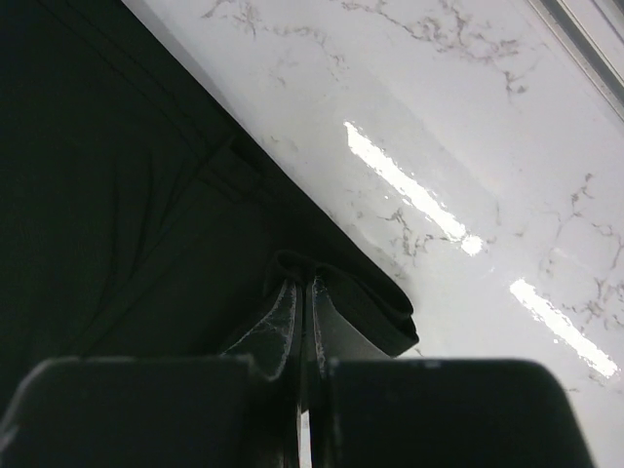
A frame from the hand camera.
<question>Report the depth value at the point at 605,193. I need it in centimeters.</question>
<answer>About 17.0 centimeters.</answer>
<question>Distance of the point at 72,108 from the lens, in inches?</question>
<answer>About 5.9 inches.</answer>
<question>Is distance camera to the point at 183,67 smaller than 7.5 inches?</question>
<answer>Yes.</answer>
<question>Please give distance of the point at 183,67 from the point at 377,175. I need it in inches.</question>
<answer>About 3.5 inches.</answer>
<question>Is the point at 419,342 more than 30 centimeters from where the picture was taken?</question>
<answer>No.</answer>
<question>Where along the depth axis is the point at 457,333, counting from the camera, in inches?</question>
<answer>About 7.7 inches.</answer>
